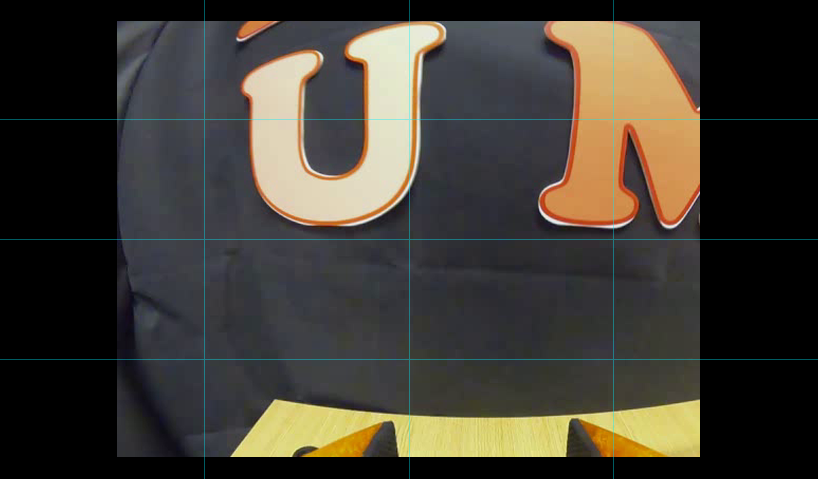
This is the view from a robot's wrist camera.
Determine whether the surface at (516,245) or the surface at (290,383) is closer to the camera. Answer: the surface at (516,245)
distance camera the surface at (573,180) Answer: 36.6 cm
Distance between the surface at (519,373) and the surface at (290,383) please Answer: 42.7 cm
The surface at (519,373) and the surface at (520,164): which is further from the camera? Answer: the surface at (519,373)
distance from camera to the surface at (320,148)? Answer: 46.6 cm
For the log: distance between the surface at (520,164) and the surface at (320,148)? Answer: 27.5 cm
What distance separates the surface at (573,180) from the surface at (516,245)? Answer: 11.8 cm
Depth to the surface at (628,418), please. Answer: 42.1 cm
